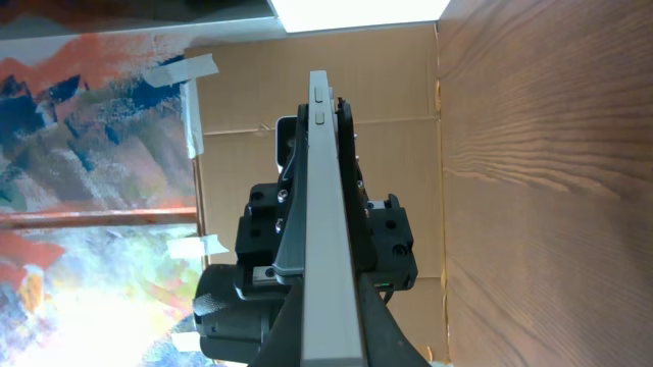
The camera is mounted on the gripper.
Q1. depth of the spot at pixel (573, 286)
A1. As far as I can tell, the spot at pixel (573, 286) is 322 millimetres from the camera.

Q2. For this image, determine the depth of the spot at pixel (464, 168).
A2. The depth of the spot at pixel (464, 168) is 614 millimetres.

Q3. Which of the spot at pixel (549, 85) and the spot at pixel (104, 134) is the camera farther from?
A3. Between the spot at pixel (549, 85) and the spot at pixel (104, 134), the more distant from the lens is the spot at pixel (104, 134).

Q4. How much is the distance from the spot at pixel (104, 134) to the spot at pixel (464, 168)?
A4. Straight-line distance, the spot at pixel (104, 134) to the spot at pixel (464, 168): 846 millimetres.

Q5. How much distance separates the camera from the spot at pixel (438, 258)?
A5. Seen from the camera, the spot at pixel (438, 258) lies at a depth of 773 millimetres.

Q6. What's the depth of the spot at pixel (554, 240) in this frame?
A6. The spot at pixel (554, 240) lies at roughly 350 millimetres from the camera.

